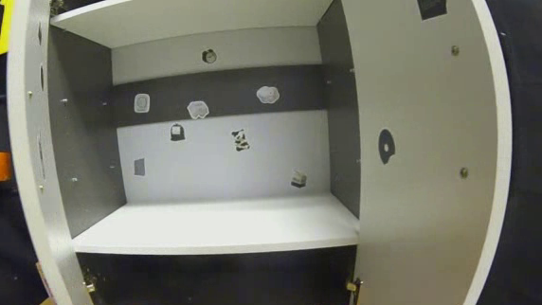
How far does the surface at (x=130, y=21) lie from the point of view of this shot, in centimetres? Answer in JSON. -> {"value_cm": 50}
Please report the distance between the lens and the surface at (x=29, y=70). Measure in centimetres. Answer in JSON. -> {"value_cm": 31}
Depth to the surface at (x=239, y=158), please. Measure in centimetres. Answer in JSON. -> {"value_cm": 68}
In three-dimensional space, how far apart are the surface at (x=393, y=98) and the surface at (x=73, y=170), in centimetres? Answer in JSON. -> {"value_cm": 52}
